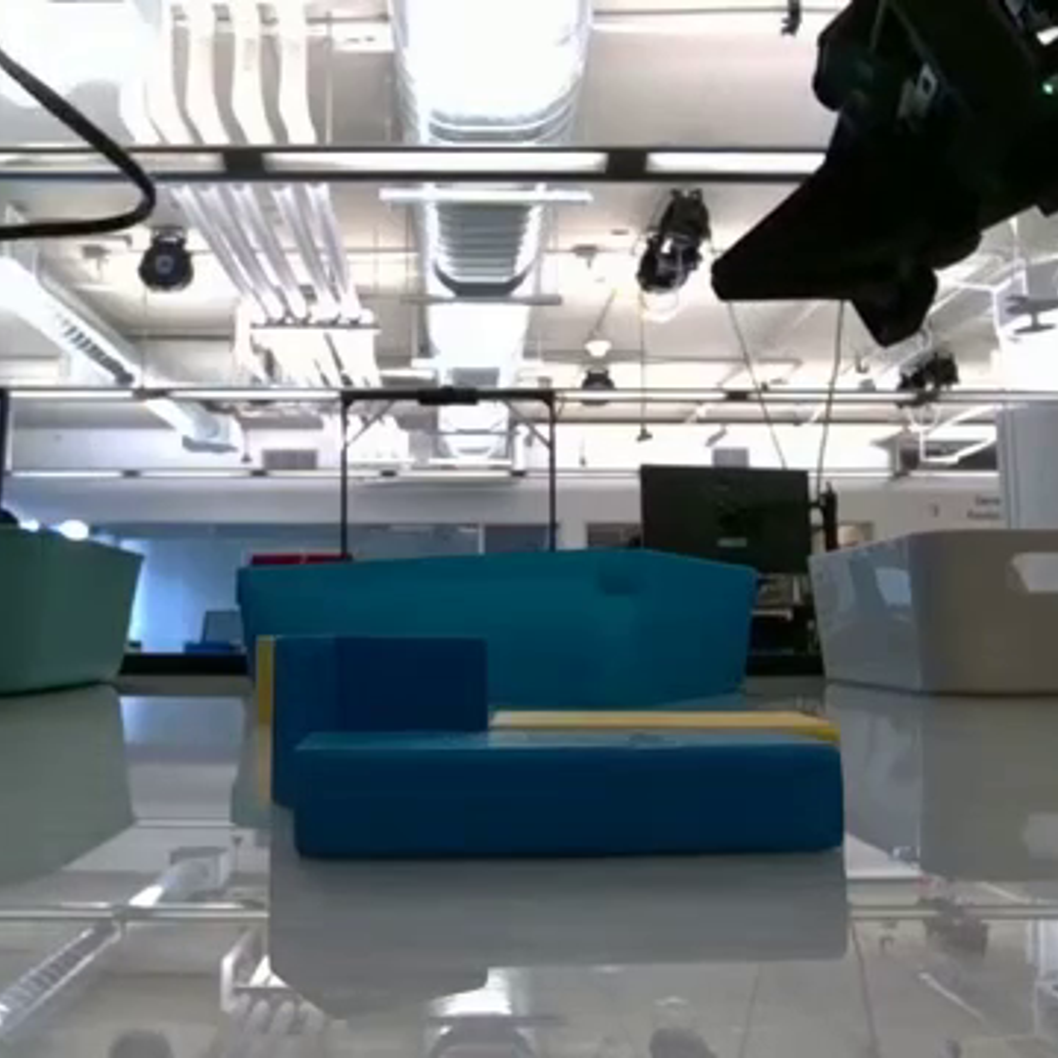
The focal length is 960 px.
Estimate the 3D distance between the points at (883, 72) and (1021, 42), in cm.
10.2
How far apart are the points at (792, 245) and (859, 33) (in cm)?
9.3
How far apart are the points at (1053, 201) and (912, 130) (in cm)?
8.4
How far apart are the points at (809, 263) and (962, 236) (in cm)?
6.5
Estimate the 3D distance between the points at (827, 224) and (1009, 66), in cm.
8.8
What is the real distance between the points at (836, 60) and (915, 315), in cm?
11.9
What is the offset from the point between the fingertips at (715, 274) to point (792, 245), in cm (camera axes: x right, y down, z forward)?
2.5, -0.6, -2.1
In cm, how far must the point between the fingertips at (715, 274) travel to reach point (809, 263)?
3.8
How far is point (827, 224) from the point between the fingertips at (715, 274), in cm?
4.7
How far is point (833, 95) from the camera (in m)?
0.434
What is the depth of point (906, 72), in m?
0.376
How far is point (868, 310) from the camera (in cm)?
47.5
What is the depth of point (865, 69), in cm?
40.4
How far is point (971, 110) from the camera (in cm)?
30.5
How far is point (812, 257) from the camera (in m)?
0.383
